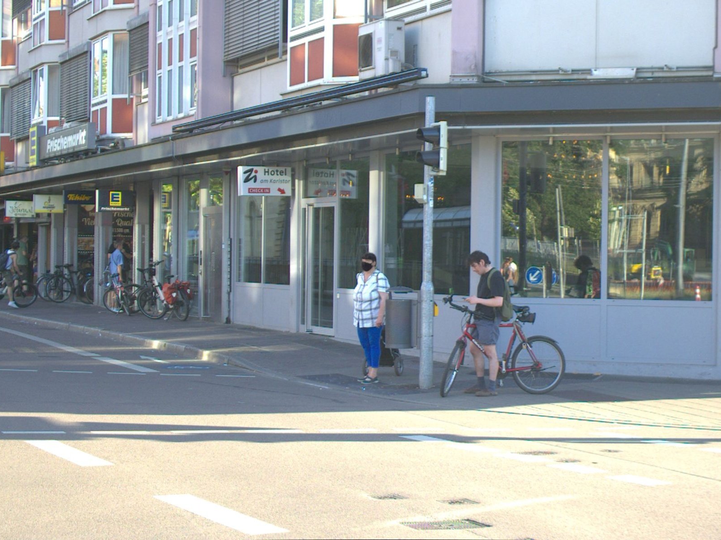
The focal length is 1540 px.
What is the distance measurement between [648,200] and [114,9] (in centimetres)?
1534

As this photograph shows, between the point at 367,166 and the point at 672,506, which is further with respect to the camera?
the point at 367,166

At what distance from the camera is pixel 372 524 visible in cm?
887

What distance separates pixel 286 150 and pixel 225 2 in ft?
17.4

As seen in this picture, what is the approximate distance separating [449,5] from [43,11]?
29.1 metres

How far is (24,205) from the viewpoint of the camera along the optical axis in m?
44.9

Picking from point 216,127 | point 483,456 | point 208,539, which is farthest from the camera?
point 216,127

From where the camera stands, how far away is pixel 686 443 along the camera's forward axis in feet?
44.4

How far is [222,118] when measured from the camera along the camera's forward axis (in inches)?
1079

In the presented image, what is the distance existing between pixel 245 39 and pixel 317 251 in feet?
16.9

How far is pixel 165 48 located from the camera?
106 ft

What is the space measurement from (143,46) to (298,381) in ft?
60.2

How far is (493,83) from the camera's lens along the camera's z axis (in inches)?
761

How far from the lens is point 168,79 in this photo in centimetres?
3237

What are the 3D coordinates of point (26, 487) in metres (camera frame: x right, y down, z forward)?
(-2.14, 1.39, 9.93)

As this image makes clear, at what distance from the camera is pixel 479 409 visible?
633 inches

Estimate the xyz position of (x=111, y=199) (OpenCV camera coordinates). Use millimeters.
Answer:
(-5712, -1602, 35459)

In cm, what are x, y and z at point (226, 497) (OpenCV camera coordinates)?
(-83, 141, 965)

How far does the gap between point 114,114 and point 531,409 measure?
75.4 ft

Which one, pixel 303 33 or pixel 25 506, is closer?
pixel 25 506

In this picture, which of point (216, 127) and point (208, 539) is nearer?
point (208, 539)

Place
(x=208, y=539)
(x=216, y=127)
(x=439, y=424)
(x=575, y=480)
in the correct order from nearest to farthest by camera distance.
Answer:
1. (x=208, y=539)
2. (x=575, y=480)
3. (x=439, y=424)
4. (x=216, y=127)

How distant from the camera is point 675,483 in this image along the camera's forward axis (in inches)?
423
